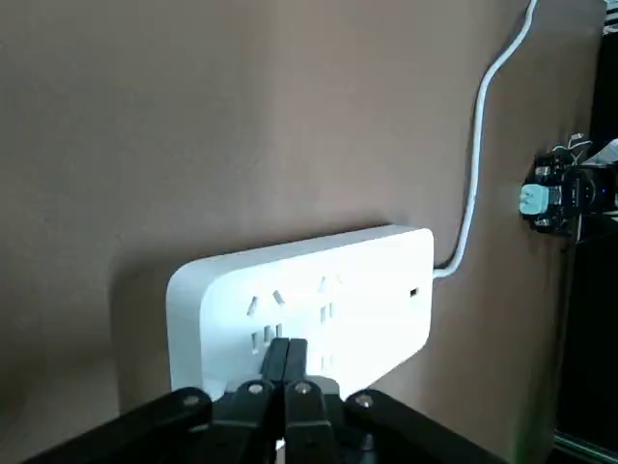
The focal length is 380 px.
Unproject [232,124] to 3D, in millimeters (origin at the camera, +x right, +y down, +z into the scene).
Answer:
(-34, -50, 164)

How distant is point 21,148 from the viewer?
11.1 cm

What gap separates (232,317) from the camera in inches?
5.56

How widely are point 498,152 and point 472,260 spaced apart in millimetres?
137

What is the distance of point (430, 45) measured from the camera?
291mm

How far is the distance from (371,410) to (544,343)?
0.853 m

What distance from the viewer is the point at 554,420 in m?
1.009

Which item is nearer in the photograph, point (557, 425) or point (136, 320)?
point (136, 320)

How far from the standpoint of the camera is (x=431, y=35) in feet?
0.953

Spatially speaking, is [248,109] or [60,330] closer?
[60,330]

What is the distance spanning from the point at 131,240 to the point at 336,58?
0.492ft

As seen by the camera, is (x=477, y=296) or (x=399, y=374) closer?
(x=399, y=374)

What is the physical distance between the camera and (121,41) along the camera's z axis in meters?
0.128

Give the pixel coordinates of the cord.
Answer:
(473,164)

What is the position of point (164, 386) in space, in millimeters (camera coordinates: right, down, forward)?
(-60, 61, 152)

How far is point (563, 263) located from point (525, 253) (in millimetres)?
381

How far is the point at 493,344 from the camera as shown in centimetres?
50.2

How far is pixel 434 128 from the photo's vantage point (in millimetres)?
308
